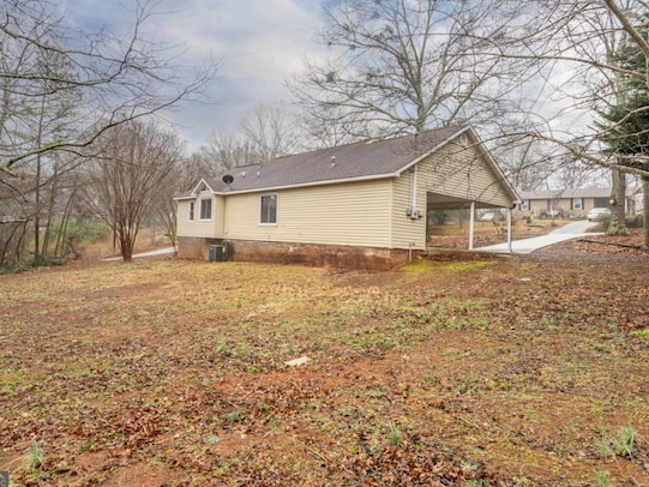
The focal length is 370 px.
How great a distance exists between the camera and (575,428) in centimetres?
295

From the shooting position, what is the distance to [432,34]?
16.0 ft

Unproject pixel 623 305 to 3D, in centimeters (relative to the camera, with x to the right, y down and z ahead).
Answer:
(533, 110, 669)

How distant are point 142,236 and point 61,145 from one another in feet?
107

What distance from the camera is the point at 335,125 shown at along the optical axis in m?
18.6

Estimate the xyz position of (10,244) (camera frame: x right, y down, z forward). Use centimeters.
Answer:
(-1712, 3, 1951)

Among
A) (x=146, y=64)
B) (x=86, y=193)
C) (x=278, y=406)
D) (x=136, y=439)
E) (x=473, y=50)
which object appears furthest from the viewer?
(x=86, y=193)

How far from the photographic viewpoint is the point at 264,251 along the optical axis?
54.4 ft

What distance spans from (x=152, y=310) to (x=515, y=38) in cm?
853

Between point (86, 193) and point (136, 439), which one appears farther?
point (86, 193)

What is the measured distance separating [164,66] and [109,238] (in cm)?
2958

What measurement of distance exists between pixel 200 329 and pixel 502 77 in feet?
21.0

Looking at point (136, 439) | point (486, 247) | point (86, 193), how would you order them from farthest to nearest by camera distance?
point (86, 193)
point (486, 247)
point (136, 439)

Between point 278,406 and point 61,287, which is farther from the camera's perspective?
point 61,287

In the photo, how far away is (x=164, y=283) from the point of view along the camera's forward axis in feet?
40.8

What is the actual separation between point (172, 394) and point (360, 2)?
43.6 ft

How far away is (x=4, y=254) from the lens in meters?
18.8

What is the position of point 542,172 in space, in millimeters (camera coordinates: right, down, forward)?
(3245, -1064, 5529)

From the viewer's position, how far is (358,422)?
10.5 feet

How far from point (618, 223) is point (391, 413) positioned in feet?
70.5

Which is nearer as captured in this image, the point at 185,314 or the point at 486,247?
the point at 185,314

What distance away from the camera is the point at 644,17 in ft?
16.0

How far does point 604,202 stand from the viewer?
44.5 meters
